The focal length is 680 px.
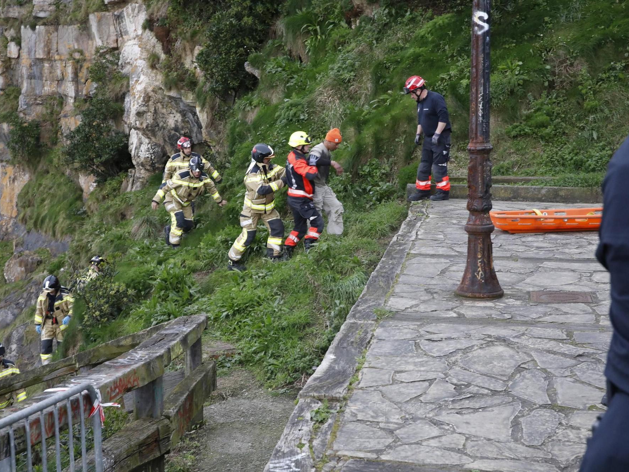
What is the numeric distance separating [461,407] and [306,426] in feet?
3.23

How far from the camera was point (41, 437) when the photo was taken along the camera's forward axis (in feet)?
9.76

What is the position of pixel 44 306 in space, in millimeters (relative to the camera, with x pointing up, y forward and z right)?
(-1407, 13531, -5394)

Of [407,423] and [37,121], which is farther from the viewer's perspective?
[37,121]

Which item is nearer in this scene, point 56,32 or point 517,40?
point 517,40

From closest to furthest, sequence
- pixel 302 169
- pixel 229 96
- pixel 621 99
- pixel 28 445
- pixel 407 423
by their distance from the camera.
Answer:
pixel 28 445
pixel 407 423
pixel 302 169
pixel 621 99
pixel 229 96

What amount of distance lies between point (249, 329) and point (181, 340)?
316cm

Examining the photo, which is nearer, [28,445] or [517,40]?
[28,445]

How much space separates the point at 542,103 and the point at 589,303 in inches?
324

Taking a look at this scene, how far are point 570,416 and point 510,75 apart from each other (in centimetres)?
1099

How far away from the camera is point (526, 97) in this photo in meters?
13.8

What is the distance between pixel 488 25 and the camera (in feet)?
20.1

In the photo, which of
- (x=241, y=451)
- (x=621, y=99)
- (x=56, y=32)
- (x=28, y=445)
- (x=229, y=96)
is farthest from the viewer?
(x=56, y=32)

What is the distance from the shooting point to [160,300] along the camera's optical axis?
10214 mm

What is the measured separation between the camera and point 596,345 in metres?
5.24

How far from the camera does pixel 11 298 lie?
24092mm

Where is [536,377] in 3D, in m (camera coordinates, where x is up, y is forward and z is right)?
(-0.98, 4.67, 1.53)

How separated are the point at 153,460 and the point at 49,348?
413 inches

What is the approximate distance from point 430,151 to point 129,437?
8.61 m

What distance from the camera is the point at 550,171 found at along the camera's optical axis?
1255 cm

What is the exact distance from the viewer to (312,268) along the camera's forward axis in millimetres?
8883

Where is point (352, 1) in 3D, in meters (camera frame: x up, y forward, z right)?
(6.03, 17.39, 0.97)

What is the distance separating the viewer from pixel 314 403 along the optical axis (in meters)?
4.46
